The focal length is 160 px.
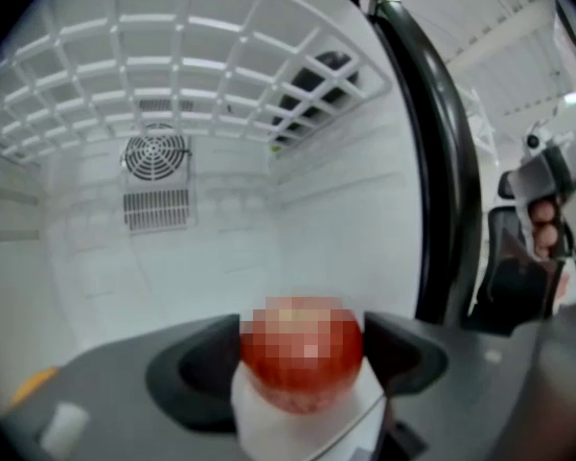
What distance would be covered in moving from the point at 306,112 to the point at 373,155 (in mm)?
88

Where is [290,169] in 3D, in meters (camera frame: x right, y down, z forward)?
(0.002, -0.082, 0.207)

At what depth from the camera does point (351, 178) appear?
0.13 meters

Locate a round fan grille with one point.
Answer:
(154, 158)

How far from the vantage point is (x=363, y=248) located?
0.425 feet

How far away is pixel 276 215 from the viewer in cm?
24.8

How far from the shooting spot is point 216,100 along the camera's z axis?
10.2 cm

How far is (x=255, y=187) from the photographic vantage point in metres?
0.24

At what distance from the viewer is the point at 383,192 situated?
4.33 inches

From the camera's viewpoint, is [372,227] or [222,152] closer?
[372,227]

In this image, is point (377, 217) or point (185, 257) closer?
point (377, 217)

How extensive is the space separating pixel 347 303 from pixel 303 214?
0.12 metres

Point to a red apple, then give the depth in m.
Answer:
(301, 351), 0.055 m

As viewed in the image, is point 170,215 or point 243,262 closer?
point 170,215

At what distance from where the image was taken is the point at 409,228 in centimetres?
9.6

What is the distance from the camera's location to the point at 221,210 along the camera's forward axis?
0.21m

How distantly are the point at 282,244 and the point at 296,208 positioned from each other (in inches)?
2.51

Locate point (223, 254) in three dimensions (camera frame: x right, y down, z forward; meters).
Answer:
(-0.092, 0.034, 0.217)

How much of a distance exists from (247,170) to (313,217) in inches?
5.11
